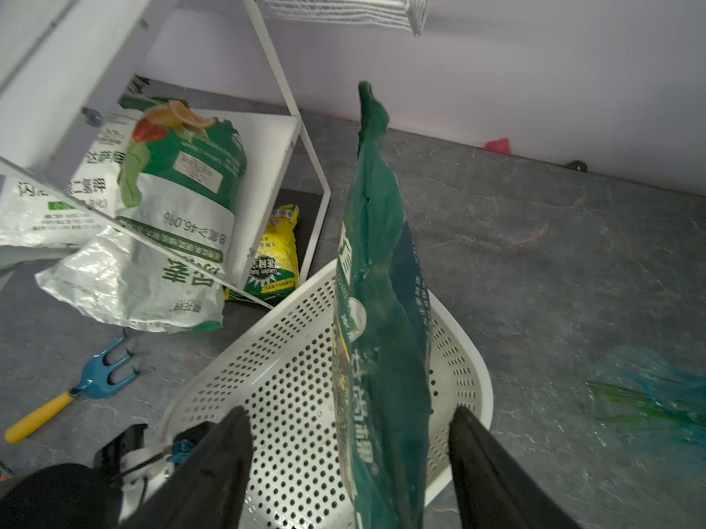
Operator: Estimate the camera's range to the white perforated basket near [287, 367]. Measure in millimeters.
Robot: Somewhere near 424 mm.
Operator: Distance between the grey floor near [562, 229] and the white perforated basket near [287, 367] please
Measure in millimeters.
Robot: Straight line: 435 mm.
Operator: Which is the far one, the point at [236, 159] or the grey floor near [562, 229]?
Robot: The grey floor near [562, 229] is further.
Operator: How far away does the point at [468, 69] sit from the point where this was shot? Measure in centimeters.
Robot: It's 40.1 cm away.
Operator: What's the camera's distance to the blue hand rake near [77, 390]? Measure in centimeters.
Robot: 45.7 cm.
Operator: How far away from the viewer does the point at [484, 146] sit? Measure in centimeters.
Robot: I'd estimate 50.2 cm.
